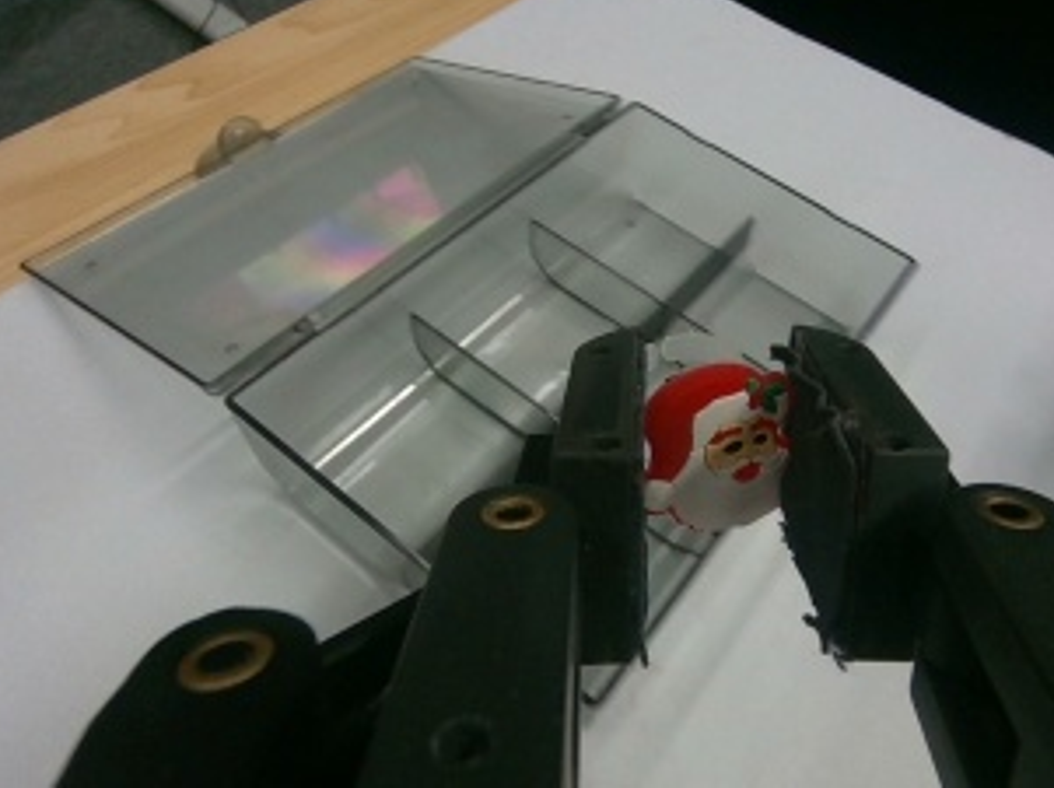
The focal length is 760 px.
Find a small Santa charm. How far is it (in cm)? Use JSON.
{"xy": [719, 408], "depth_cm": 8.5}
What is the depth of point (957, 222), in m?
0.346
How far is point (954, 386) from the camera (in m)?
0.291
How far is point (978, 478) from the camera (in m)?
0.268
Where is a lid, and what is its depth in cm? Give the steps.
Position in the image: (225, 271)
Edge pixels: (120, 329), (580, 90)
Size in pixels = √((580 − 120)² + (329 − 90)²) = 518 px
Physical size ≈ 18.4 cm
Depth = focal length × physical size ÷ size in pixels = 760 × 18.4 ÷ 518 = 27.0 cm
